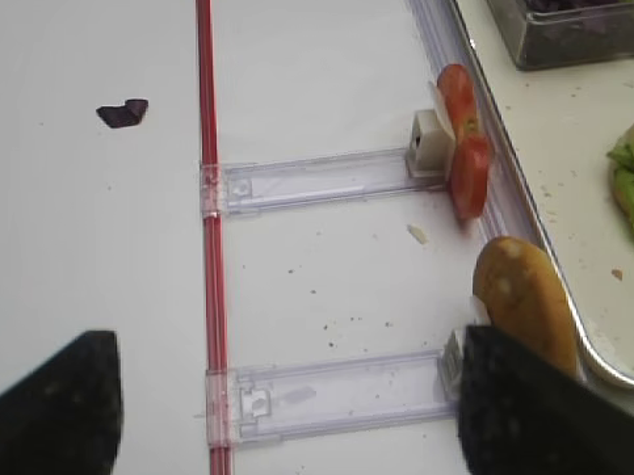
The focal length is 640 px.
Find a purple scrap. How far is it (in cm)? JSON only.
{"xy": [124, 112], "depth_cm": 45.5}
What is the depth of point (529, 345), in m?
0.267
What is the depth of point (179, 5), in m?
0.516
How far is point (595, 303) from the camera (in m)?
0.348
